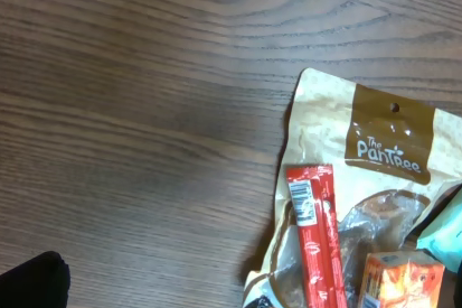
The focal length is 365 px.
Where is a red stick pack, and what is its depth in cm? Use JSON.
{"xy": [313, 244], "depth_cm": 26.3}
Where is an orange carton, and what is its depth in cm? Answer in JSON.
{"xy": [400, 295], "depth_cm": 24.9}
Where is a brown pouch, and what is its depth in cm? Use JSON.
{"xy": [390, 154], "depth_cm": 26.8}
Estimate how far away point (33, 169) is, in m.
0.263
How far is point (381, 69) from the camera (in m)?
0.276
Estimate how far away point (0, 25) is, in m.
0.238
